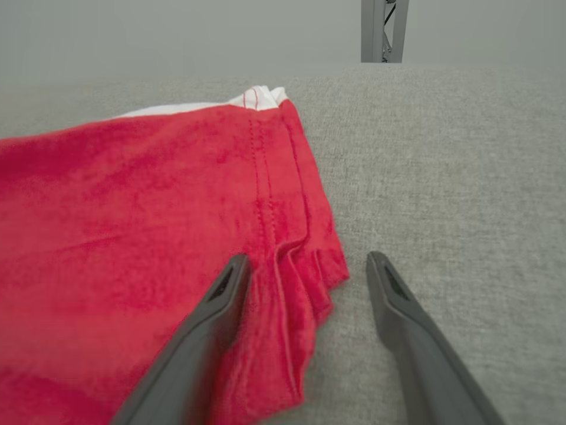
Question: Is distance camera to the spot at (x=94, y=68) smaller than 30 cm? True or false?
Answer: False.

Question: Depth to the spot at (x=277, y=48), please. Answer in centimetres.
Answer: Roughly 53.2 cm.

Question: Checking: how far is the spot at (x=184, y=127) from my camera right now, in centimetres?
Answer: Roughly 18.1 cm.

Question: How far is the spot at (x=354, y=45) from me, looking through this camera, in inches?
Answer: Roughly 19.3 in.

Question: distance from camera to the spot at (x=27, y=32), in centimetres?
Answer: Roughly 67.2 cm.

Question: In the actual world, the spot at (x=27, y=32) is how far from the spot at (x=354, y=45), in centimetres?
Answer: Roughly 70.7 cm.

